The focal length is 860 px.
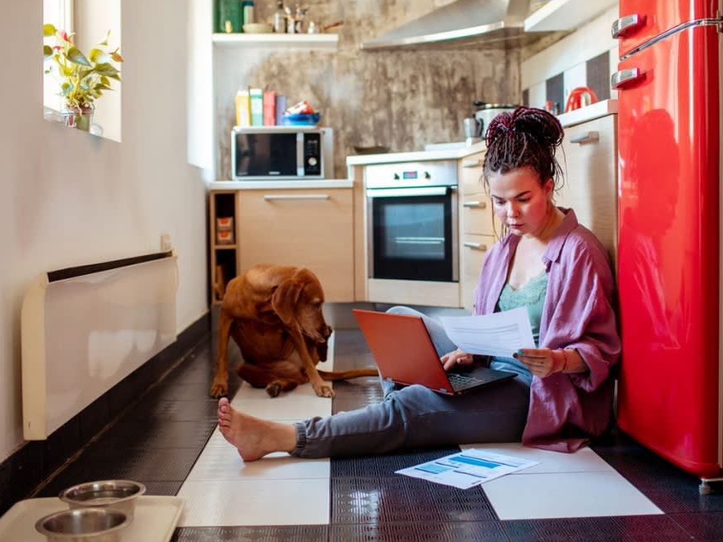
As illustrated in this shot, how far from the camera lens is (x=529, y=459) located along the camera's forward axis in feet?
7.03

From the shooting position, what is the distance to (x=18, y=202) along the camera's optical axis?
6.49ft

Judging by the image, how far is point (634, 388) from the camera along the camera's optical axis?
2.15 metres

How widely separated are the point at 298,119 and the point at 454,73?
1109 mm

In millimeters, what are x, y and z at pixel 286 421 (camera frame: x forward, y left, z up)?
(2681, 233, -467)

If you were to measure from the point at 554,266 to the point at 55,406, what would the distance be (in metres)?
1.27

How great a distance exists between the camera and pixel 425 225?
466 cm

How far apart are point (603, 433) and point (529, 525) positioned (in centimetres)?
66

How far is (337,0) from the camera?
18.1ft

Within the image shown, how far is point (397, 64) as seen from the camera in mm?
5556

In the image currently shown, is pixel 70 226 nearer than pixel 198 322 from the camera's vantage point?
Yes

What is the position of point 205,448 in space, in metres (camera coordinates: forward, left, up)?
(2.37, 0.43, -0.48)

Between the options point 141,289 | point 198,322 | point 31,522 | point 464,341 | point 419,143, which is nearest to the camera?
point 31,522

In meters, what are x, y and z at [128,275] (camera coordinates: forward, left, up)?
(2.79, 0.75, -0.01)

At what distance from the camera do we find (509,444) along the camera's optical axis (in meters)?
2.30

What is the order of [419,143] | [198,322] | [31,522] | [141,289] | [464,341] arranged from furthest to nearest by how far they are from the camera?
[419,143]
[198,322]
[141,289]
[464,341]
[31,522]

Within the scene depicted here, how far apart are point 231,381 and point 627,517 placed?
1931mm

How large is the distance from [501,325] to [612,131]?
0.61m

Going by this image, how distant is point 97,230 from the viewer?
265 centimetres

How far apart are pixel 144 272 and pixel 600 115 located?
5.36 ft

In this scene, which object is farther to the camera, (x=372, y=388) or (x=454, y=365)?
(x=372, y=388)

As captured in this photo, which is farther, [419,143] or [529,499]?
[419,143]

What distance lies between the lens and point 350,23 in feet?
18.1
